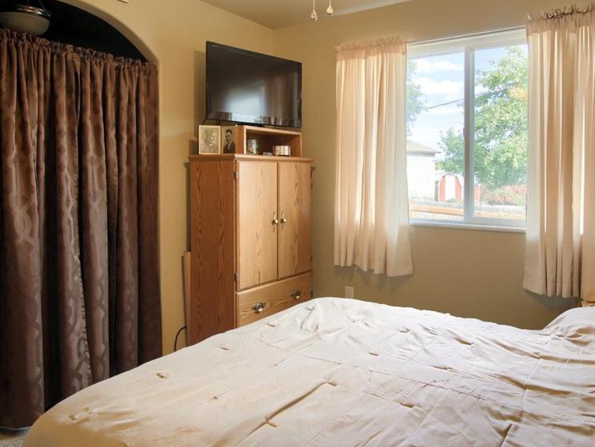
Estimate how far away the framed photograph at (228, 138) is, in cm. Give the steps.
Edge pixels: (229, 126), (229, 153)
Actual size ≈ 18.3 cm
Size in the image = 153 - 126 = 27 px
Focal length ≈ 500 px
Depth = focal length × actual size / size in the image = 500 × 18.3 / 27 = 338.9 cm
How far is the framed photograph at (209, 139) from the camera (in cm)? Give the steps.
Edge pixels: (209, 125), (209, 154)
Actual size ≈ 19.8 cm
Size in the image = 154 - 125 = 29 px
Depth = focal length × actual size / size in the image = 500 × 19.8 / 29 = 341.4 cm
